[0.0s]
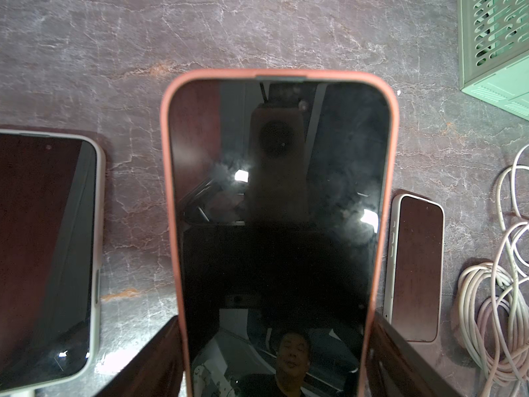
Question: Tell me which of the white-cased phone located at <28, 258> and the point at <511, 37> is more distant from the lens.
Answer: the point at <511, 37>

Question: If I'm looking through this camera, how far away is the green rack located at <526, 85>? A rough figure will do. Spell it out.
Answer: eleven inches

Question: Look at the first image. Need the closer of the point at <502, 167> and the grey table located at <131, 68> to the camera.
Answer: the grey table located at <131, 68>

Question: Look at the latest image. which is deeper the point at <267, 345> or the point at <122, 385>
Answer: the point at <267, 345>

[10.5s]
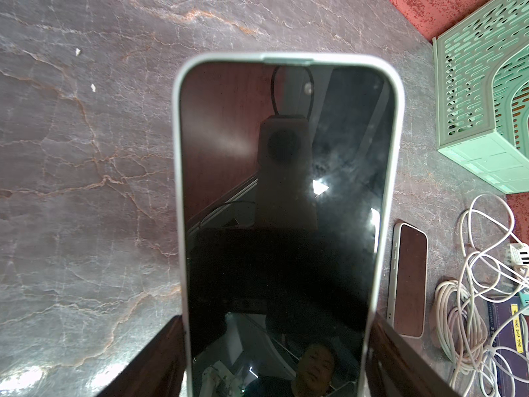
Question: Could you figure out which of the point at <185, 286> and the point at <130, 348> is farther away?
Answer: the point at <130, 348>

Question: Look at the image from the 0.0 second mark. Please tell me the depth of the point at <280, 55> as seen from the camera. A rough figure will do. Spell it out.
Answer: nine inches

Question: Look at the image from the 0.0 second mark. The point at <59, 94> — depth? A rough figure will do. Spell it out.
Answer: seven inches

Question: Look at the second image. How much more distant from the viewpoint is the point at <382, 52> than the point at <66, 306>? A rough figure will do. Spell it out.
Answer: nine inches

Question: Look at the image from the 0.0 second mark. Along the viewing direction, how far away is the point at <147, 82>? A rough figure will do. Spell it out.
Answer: seven inches

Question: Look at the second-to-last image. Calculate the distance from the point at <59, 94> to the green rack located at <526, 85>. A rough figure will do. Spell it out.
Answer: twenty-one inches

